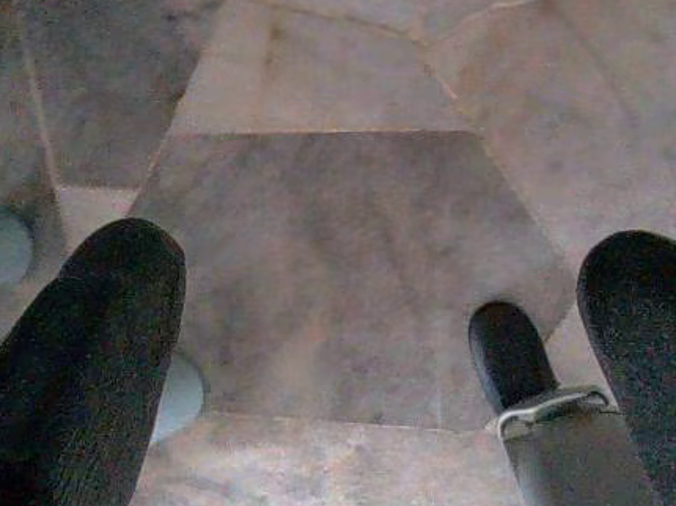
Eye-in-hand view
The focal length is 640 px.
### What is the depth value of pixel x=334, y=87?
Roughly 25.3 inches from the viewpoint.

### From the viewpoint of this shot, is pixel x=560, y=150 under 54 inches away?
Yes.

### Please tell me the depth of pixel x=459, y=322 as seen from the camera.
Pixel x=459, y=322 sits about 25.2 inches away.

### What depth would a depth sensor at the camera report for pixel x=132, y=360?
Estimated at 3.1 inches.

